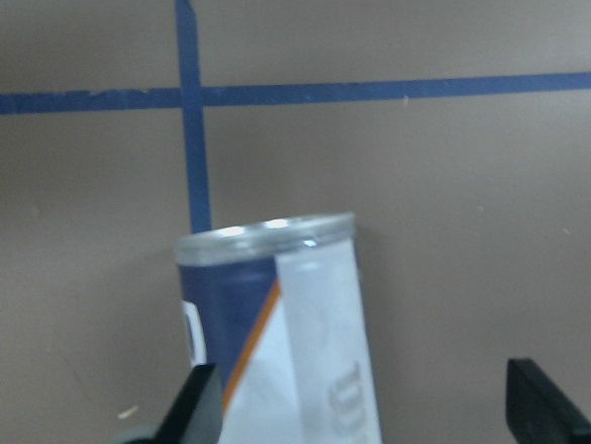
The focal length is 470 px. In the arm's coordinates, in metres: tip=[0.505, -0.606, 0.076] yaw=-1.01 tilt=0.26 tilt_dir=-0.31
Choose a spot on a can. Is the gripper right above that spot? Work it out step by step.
Can: at (270, 287)
Spot straight below the gripper: (349, 360)
Gap right in the picture ≈ -0.030 m
Gap up in the picture ≈ 0.028 m
Picture right, in the arm's axes = (cos(yaw), sin(yaw)) = (cos(-1.01), sin(-1.01)) = (0.532, -0.847)
Picture up, in the arm's axes = (-sin(yaw), cos(yaw)) = (0.847, 0.532)
Move = gap right × picture right + gap up × picture up = -0.030 × (0.532, -0.847) + 0.028 × (0.847, 0.532) = (0.008, 0.040) m
Goal = tip + move = (0.505, -0.606) + (0.008, 0.040) = (0.513, -0.566) m
Length of the move = √(0.008² + 0.040²) = 0.041 m
Lined up (within 0.02 m)? 0.041 ≥ 0.02, so no
